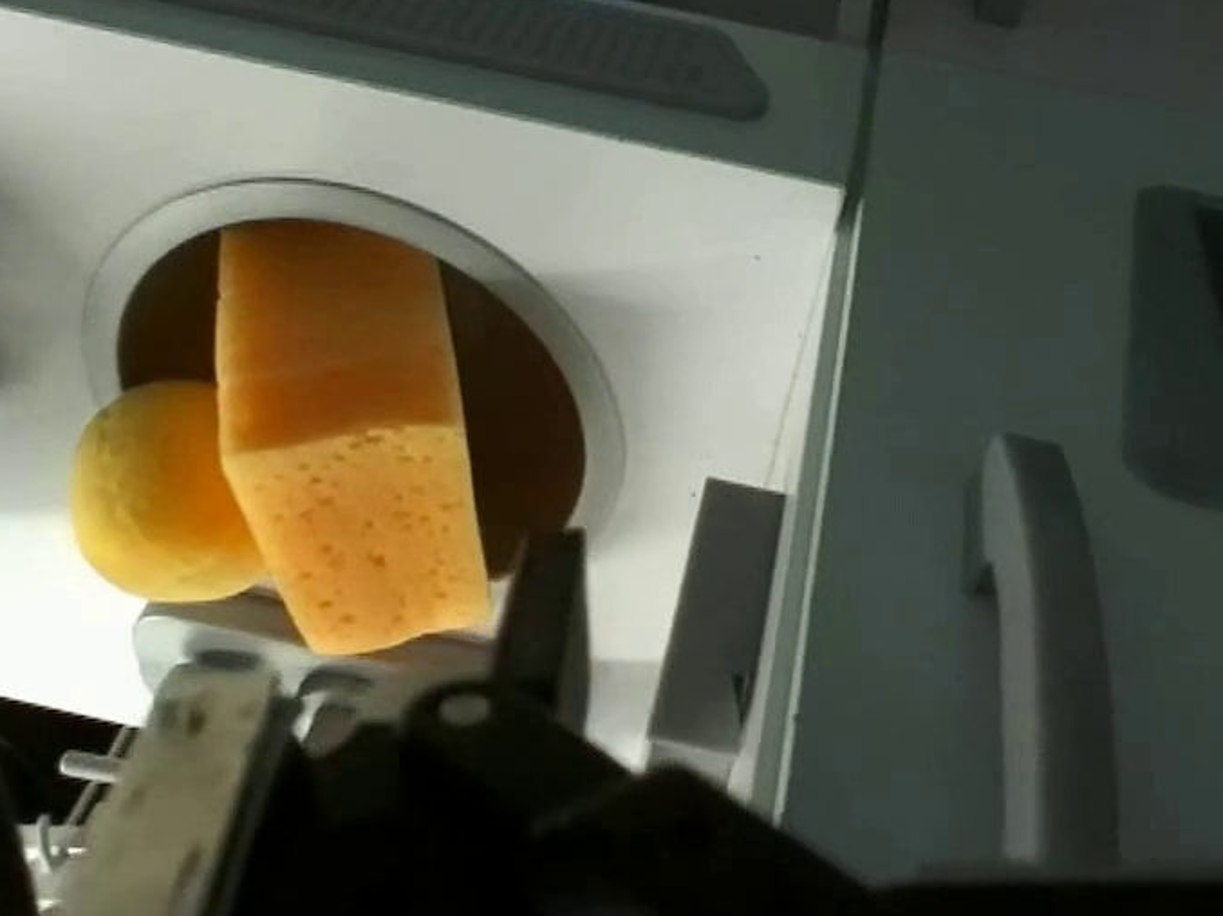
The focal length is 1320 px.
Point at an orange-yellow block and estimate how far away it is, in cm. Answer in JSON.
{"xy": [344, 436], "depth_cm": 32.4}
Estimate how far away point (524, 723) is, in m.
0.113
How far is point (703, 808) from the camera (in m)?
0.094
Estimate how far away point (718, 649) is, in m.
0.249
